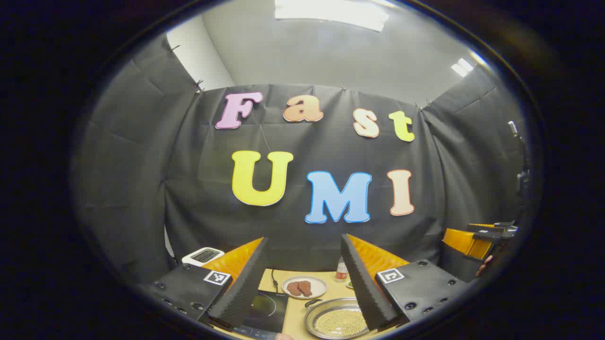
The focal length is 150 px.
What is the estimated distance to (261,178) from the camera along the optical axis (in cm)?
77.6

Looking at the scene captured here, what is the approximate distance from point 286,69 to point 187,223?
252.3cm

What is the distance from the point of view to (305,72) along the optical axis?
1875mm

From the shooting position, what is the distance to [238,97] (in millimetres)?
950

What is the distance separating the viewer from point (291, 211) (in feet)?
2.41

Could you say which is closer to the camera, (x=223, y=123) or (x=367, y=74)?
(x=223, y=123)

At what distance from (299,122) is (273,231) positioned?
72.8 centimetres

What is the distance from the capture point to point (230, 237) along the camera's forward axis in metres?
0.70

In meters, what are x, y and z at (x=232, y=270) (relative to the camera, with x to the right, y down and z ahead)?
(-0.051, 0.082, 0.078)

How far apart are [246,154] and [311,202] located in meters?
0.46

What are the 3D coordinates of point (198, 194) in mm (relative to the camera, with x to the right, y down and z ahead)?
(-601, 154, 720)

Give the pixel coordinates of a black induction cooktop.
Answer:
(267,310)

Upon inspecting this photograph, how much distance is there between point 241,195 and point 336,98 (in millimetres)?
972

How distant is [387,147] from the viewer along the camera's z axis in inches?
32.92

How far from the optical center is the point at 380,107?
3.138 feet

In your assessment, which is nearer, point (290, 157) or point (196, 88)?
point (290, 157)

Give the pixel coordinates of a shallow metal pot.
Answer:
[337,322]

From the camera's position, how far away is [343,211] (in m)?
0.74

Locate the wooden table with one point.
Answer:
(294, 312)
